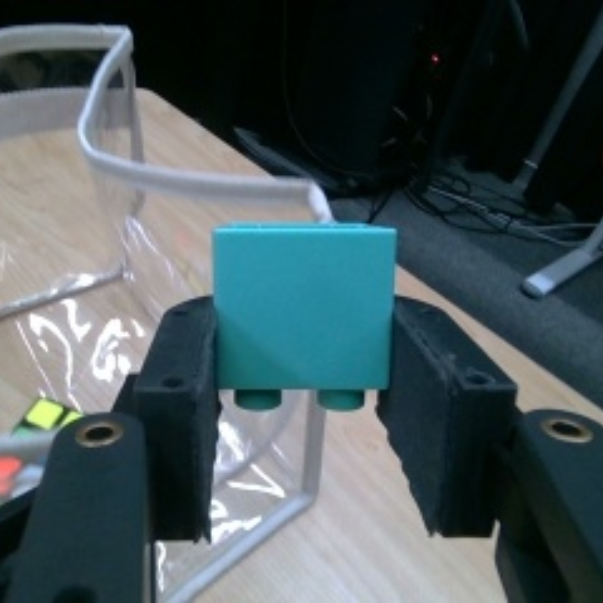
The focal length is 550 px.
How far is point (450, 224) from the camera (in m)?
1.804
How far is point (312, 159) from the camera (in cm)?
178.4
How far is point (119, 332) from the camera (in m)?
0.407
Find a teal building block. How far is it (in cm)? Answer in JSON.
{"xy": [302, 275], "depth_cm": 9.3}
